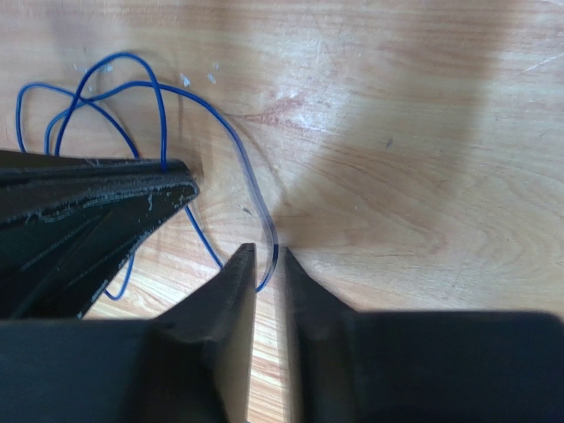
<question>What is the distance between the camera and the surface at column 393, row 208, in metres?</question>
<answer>0.129</answer>
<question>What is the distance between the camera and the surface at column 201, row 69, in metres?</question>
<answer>0.130</answer>
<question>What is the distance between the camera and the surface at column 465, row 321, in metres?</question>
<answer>0.035</answer>
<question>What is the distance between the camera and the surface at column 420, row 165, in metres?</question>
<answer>0.118</answer>
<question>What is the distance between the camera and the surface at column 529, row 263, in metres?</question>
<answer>0.121</answer>
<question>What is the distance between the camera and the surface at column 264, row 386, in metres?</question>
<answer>0.213</answer>
